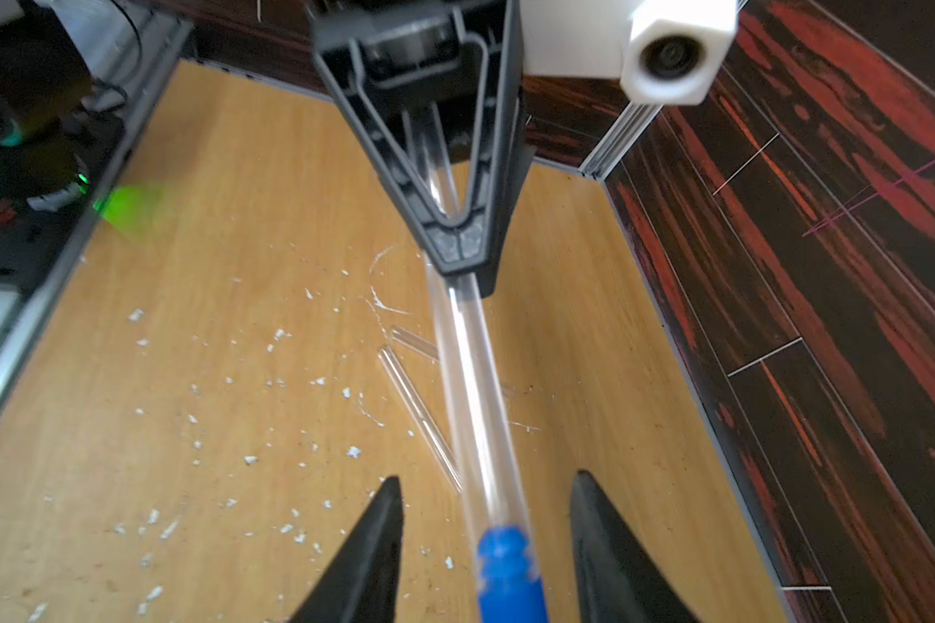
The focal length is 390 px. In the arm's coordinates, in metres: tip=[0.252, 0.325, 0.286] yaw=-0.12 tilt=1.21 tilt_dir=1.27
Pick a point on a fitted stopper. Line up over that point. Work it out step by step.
Fitted stopper: pixel (508, 565)
Where the gripper would land: (480, 494)
Offset right in the picture ≈ 0.008 m
Offset up in the picture ≈ -0.013 m
Picture right, in the arm's axes = (cos(yaw), sin(yaw)) = (cos(-0.12), sin(-0.12)) = (0.993, -0.120)
Picture up, in the arm's axes = (-sin(yaw), cos(yaw)) = (0.120, 0.993)
Move = offset right * picture right + offset up * picture up = 0.008 * (0.993, -0.120) + (-0.013) * (0.120, 0.993) = (0.006, -0.014) m
Target = tip + move = (0.252, 0.325) + (0.006, -0.014) = (0.258, 0.311) m
Distance to move = sqrt(0.006^2 + (-0.014)^2) = 0.015 m
Already lined up (within 0.02 m)? 0.015 < 0.02, so yes
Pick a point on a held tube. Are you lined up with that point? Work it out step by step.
Held tube: pixel (470, 385)
Where the gripper would land: (480, 494)
Offset right in the picture ≈ -0.005 m
Offset up in the picture ≈ 0.024 m
Picture right, in the arm's axes = (cos(yaw), sin(yaw)) = (cos(-0.12), sin(-0.12)) = (0.993, -0.120)
Picture up, in the arm's axes = (-sin(yaw), cos(yaw)) = (0.120, 0.993)
Move = offset right * picture right + offset up * picture up = -0.005 * (0.993, -0.120) + 0.024 * (0.120, 0.993) = (-0.002, 0.024) m
Target = tip + move = (0.252, 0.325) + (-0.002, 0.024) = (0.250, 0.349) m
Distance to move = sqrt((-0.002)^2 + 0.024^2) = 0.024 m
Lined up (within 0.02 m)? 0.024 >= 0.02, so no
